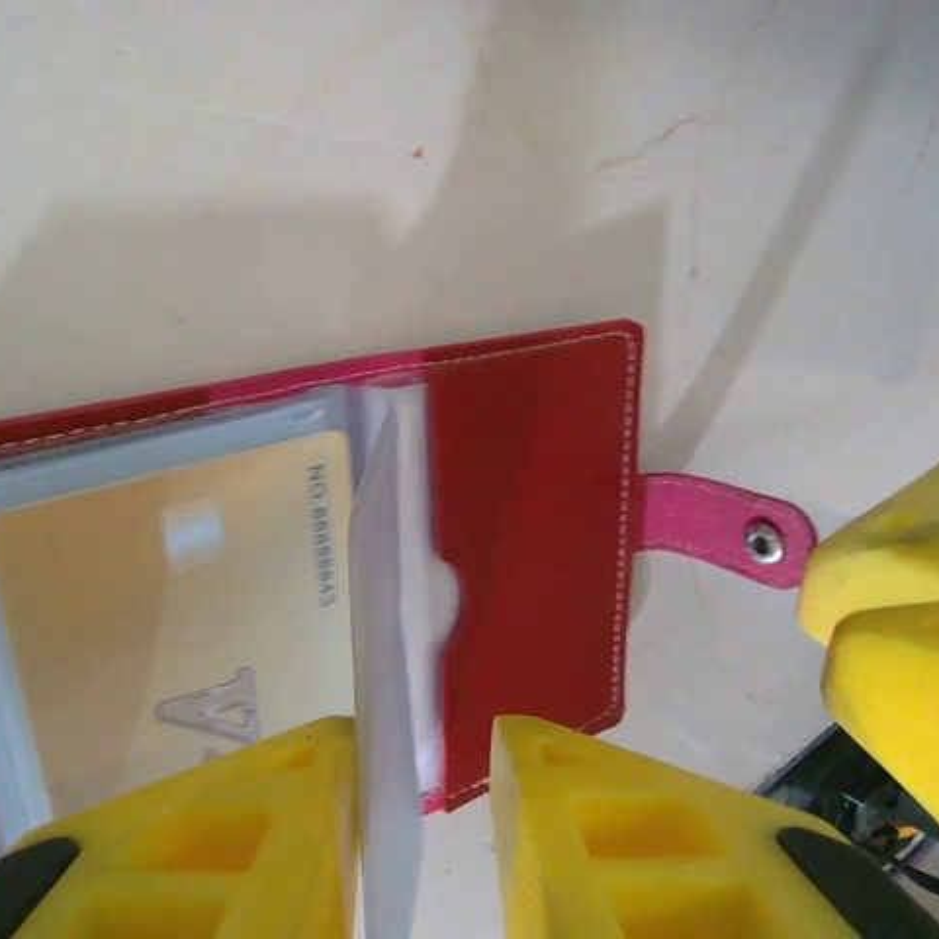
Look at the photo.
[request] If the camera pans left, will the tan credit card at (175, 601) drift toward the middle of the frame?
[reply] yes
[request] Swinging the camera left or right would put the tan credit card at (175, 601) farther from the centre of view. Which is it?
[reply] right
